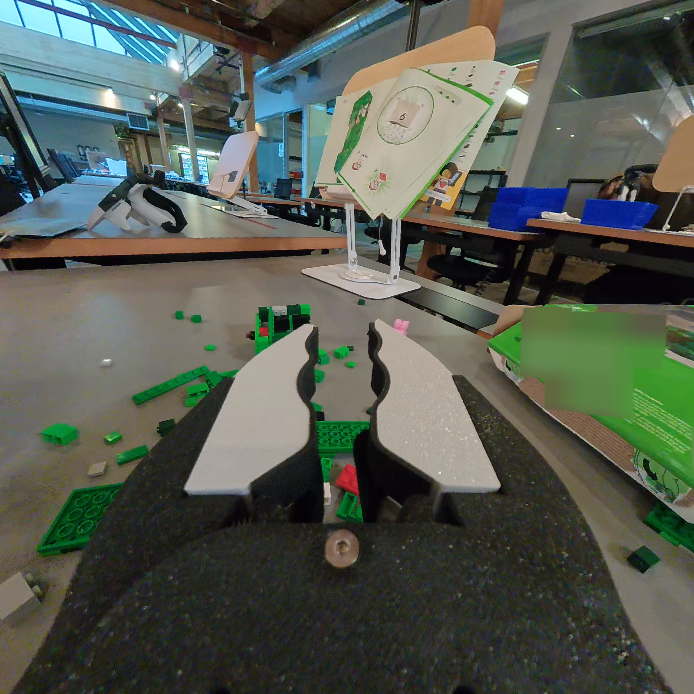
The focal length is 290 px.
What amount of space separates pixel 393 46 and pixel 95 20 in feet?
16.070

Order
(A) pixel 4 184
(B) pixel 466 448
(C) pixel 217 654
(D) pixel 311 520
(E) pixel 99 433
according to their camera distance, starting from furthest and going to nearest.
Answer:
(A) pixel 4 184
(E) pixel 99 433
(D) pixel 311 520
(B) pixel 466 448
(C) pixel 217 654

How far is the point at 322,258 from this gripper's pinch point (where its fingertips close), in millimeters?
685

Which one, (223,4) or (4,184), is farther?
(223,4)

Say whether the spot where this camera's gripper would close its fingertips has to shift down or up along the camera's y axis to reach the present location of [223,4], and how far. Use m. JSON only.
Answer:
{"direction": "up", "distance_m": 4.924}

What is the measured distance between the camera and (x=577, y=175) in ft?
10.094

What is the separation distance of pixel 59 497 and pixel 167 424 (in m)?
0.063

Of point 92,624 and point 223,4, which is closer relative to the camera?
point 92,624

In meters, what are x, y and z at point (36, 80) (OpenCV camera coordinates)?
(-5.141, -4.412, 4.819)

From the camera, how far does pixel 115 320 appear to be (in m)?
0.363

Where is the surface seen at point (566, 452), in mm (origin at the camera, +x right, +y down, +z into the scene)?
(174, 84, 230)

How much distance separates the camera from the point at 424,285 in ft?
2.078

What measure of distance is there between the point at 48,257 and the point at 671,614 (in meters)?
0.892

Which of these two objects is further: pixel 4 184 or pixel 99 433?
pixel 4 184

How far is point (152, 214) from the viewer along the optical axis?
2.085ft

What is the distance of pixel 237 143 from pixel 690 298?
181.2 cm

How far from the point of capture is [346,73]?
183.24 inches

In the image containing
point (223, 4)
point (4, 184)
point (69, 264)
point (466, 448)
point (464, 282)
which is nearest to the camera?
point (466, 448)

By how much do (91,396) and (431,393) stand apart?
283 mm

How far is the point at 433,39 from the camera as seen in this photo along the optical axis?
3.499 metres

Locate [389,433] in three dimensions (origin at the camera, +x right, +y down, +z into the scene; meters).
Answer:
(0.011, 0.022, 0.075)

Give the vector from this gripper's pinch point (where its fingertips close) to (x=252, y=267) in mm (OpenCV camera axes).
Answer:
(-208, -167, 499)

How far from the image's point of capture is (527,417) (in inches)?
10.45

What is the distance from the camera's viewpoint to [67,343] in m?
0.308

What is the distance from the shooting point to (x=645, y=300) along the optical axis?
1306 mm

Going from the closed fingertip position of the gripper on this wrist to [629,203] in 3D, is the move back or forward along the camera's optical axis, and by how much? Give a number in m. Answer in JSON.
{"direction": "forward", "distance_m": 1.048}

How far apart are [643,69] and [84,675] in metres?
4.481
